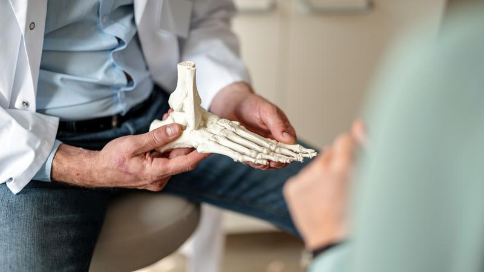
**Depth-wise, which is further back, the black leather belt at x=106, y=121 or the foot skeleton model at x=219, y=129? Tell me briefly.**
Farther: the black leather belt

